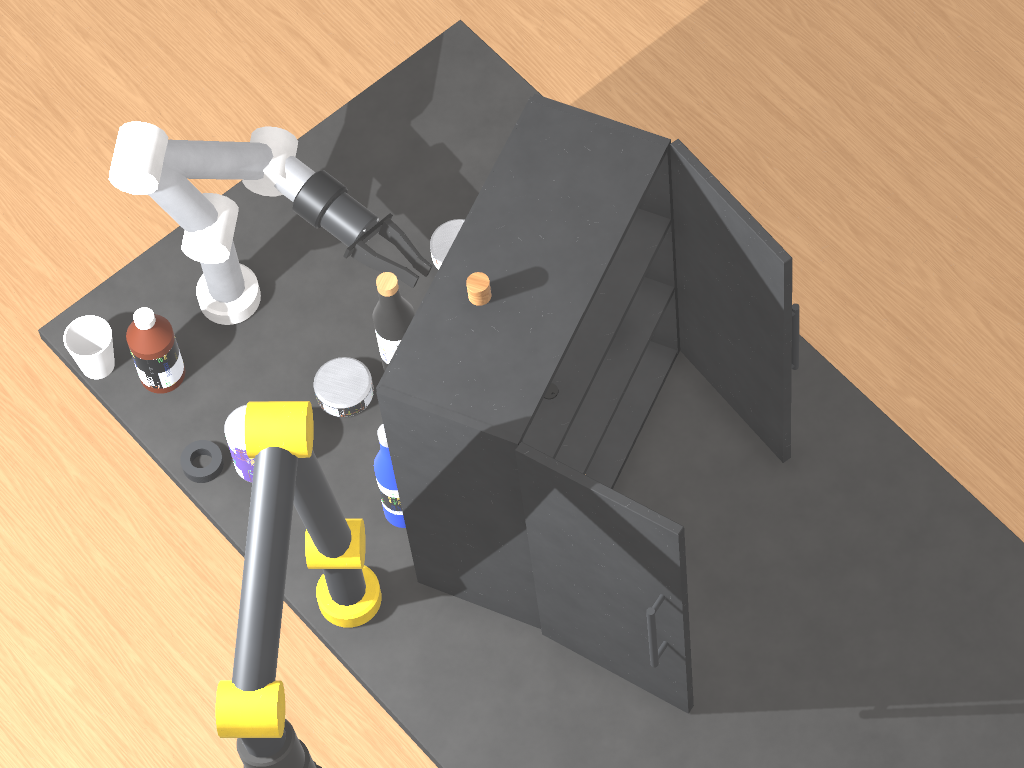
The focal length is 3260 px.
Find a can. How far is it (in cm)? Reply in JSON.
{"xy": [343, 387], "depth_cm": 471.4}
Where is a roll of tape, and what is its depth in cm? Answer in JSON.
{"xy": [206, 471], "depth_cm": 468.0}
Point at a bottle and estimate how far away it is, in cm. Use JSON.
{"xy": [155, 351], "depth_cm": 467.0}
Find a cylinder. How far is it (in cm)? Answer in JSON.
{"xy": [478, 288], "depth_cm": 413.9}
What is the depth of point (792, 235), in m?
5.722
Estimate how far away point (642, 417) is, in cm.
468.1
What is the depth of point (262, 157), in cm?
470.4
